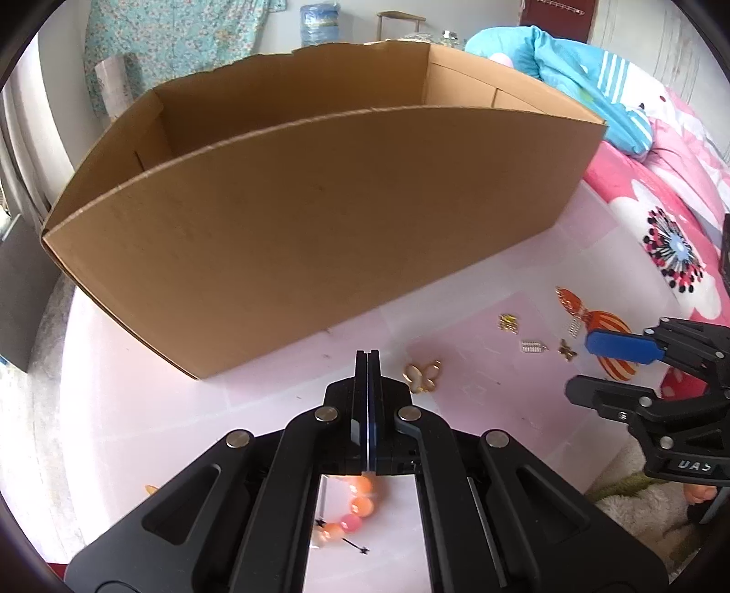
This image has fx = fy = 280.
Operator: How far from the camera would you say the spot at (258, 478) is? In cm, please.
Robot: Close to 6.1 cm.
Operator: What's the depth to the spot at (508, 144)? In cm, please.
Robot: 9.1 cm, roughly.
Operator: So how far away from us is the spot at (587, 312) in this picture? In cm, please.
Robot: It's about 16.2 cm away.
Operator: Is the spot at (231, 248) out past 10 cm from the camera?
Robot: no
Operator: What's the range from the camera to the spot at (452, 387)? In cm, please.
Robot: The spot at (452, 387) sits about 13.4 cm away.
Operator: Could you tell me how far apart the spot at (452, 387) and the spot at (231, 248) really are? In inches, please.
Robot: Estimated: 4.7 in.
